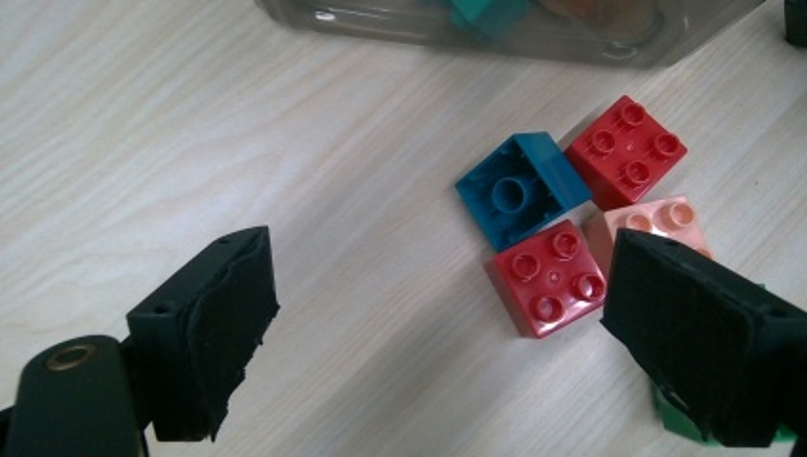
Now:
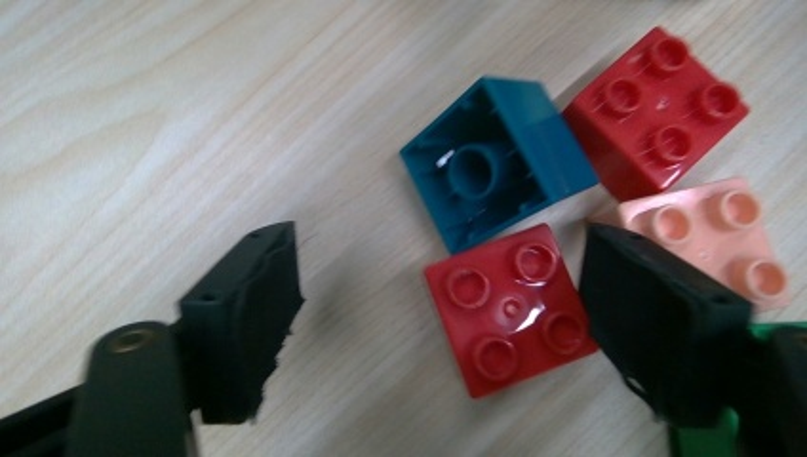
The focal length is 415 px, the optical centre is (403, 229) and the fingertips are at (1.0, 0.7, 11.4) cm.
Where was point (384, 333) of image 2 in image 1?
[446, 305]
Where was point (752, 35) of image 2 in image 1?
[693, 97]
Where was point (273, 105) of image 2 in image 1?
[359, 147]
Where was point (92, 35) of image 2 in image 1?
[227, 99]
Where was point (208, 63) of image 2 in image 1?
[311, 118]
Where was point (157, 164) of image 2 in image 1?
[277, 189]
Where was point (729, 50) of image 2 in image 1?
[677, 107]
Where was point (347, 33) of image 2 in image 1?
[409, 96]
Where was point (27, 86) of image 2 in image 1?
[182, 136]
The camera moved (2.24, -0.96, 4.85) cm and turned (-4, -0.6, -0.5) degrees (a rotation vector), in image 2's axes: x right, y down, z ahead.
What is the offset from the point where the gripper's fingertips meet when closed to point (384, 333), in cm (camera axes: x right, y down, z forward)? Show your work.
Match in image 1: (446, 305)
Lens distortion: small
With the camera's turn undone = (446, 305) rotated by (4, 0.6, 0.5) degrees = (449, 276)
Disparity in x = 449 − 384 = 65 px
Pixels from centre = 449 − 403 = 46 px
Depth = (focal length × move right − pixels from centre × move ahead) ÷ disparity = (415 × 2.24 − 46 × 4.85) ÷ 65 = (929.6 − 223.1) ÷ 65 = 706.5 ÷ 65 = 10.9 cm
Right of the camera = (x − centre x) × depth ÷ focal length = (384 − 403) × 10.9 ÷ 415 = -0.5 cm
Down from the camera = (y − centre y) × depth ÷ focal length = (333 − 229) × 10.9 ÷ 415 = 2.7 cm
Offset = (right, down, depth) − fingertips = (-0.5, 2.7, 10.9) − (1.0, 0.7, 11.4) = (-1.5, 2.0, -0.5) cm
If I closed now, would that point be between the fingertips? maybe
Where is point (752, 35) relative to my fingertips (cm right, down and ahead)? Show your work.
Match in image 1: (693, 97)
Lens distortion: small
With the camera's turn undone = (693, 97) rotated by (4, 0.6, 0.5) degrees = (708, 66)
Disparity in x = 708 − 752 = -44 px
Pixels from centre = 708 − 403 = 305 px
Depth = (focal length × move right − pixels from centre × move ahead) ÷ disparity = (415 × 2.24 − 305 × 4.85) ÷ (-44) = (929.6 − 1479.25) ÷ (-44) = -549.65 ÷ (-44) = 12.5 cm
Right of the camera = (x − centre x) × depth ÷ focal length = (752 − 403) × 12.5 ÷ 415 = 10.5 cm
Down from the camera = (y − centre y) × depth ÷ focal length = (35 − 229) × 12.5 ÷ 415 = -5.8 cm
Offset = (right, down, depth) − fingertips = (10.5, -5.8, 12.5) − (1.0, 0.7, 11.4) = (9.5, -6.5, 1.1) cm
If I closed now, would that point be between the fingertips? no
